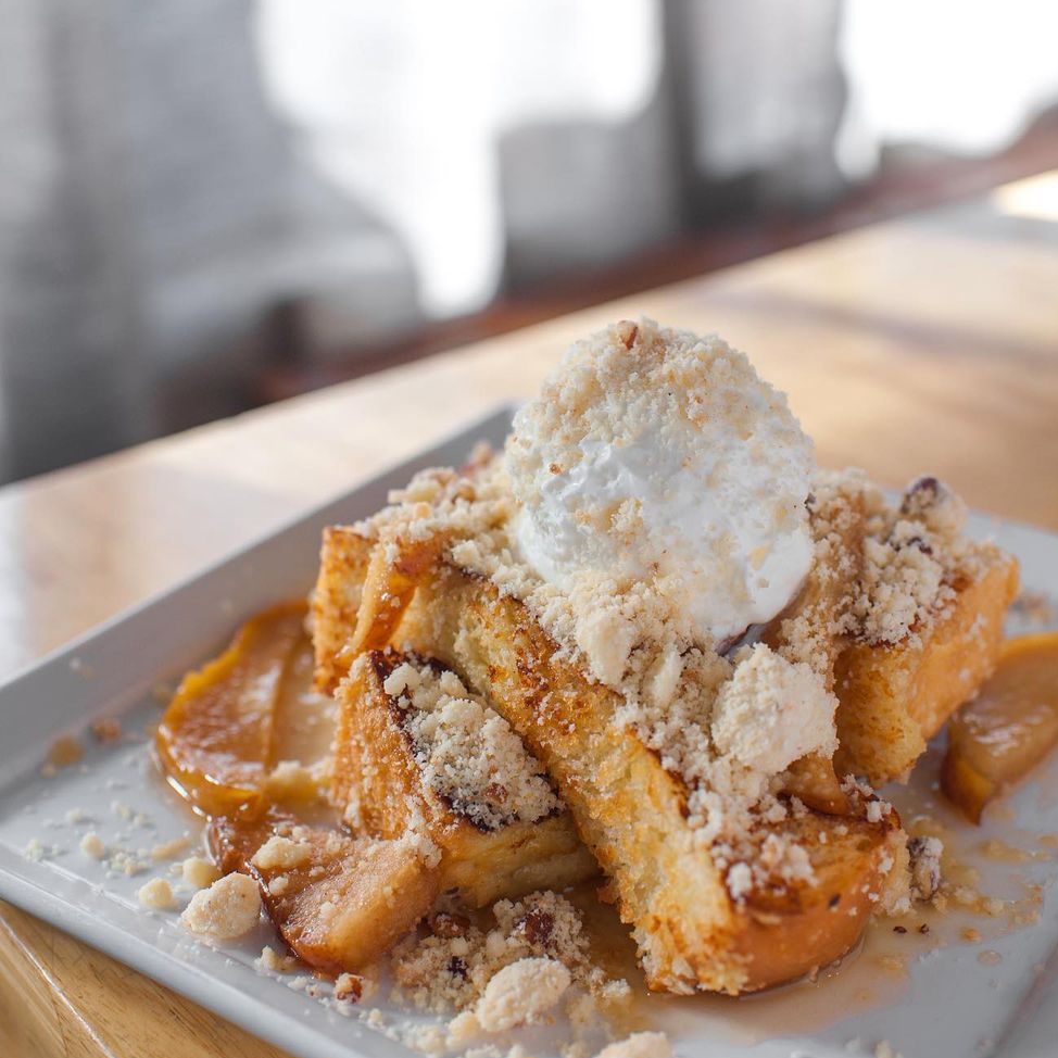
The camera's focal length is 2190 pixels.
**Range to the golden brown bread slice located at (x=660, y=811) in inches? A rough figure will do.**
16

**Range to the spot at pixel (x=57, y=965) in inches? A rough figure will do.**
16

**Range to the stack of french toast located at (x=613, y=737) in inches? A rough figure will do.**
17

**Range to the caramelized pear slice located at (x=326, y=880) in inches? A rough figure will do.**
17

**Range to the whipped cream scoop located at (x=665, y=476) in inches? A rough figure will do.**
17

**Range to the spot at pixel (x=471, y=660) in inches? A rough figure will do.**
18

